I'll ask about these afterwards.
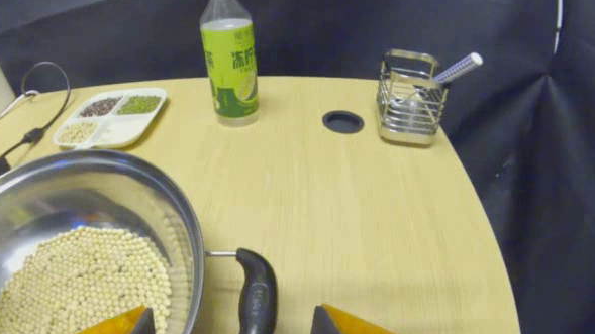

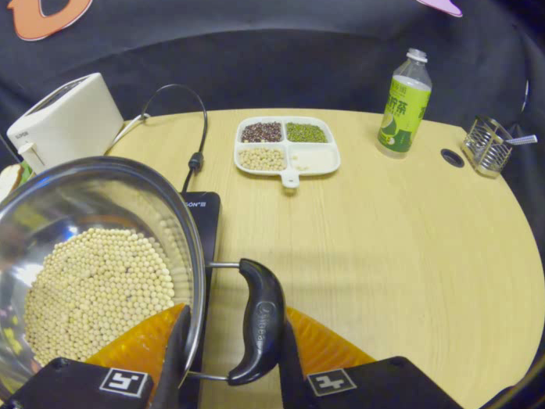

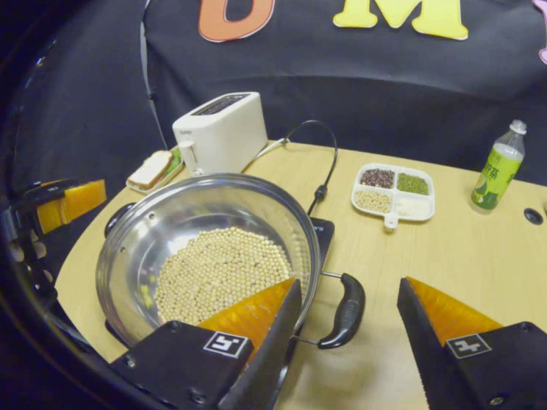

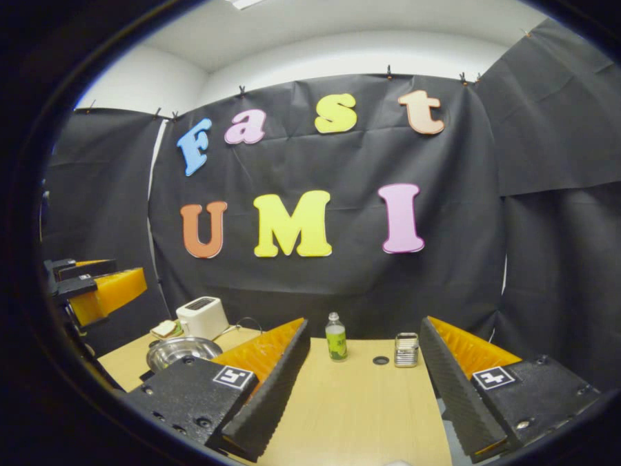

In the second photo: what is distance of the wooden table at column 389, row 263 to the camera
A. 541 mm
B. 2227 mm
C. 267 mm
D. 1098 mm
C
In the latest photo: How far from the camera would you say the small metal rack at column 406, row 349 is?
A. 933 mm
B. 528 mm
B
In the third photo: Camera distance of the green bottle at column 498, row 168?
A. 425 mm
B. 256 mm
B
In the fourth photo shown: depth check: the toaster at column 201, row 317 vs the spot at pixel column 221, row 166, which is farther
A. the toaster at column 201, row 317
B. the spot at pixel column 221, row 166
B
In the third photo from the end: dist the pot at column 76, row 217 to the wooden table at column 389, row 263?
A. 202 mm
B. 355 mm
B
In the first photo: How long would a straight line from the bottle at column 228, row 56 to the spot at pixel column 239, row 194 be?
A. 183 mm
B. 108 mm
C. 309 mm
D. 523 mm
A
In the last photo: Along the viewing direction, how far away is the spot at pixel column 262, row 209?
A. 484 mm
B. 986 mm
B
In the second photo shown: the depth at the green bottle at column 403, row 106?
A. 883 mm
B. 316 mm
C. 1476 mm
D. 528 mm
B
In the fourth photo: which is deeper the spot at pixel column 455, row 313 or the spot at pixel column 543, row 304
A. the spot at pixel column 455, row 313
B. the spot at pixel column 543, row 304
A
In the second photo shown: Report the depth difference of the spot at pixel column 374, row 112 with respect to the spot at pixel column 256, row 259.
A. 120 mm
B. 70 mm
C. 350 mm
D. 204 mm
C
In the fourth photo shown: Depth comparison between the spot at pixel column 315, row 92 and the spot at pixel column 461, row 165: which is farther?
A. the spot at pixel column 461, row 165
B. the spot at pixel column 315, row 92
B
